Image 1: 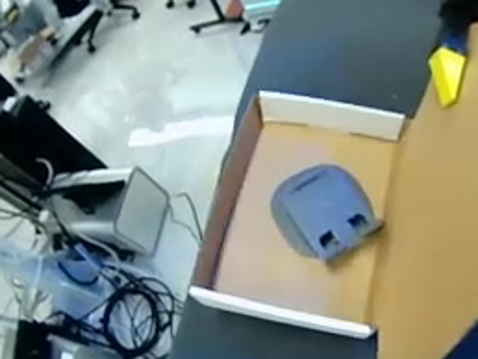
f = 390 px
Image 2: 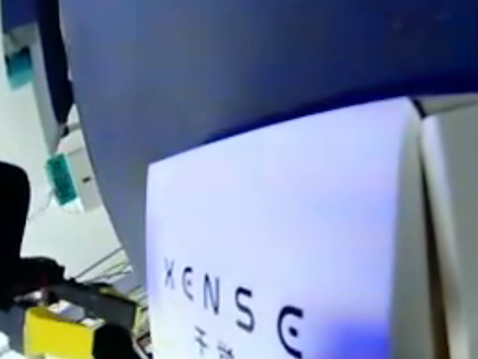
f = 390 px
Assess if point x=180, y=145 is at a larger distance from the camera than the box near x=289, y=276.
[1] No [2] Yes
2
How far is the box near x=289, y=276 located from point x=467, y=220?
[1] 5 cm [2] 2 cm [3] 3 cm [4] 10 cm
1
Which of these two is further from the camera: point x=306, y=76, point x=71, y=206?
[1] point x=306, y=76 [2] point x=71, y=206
2
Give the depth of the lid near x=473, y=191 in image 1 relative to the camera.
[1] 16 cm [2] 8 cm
1
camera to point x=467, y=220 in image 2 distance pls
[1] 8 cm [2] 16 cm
1
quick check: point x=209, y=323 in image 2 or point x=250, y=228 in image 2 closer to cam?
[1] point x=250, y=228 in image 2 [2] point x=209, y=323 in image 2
1
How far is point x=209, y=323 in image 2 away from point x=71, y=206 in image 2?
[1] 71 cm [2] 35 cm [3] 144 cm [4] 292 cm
4
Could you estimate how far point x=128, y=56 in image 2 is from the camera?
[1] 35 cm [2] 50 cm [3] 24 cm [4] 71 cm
1
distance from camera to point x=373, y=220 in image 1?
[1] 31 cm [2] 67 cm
1
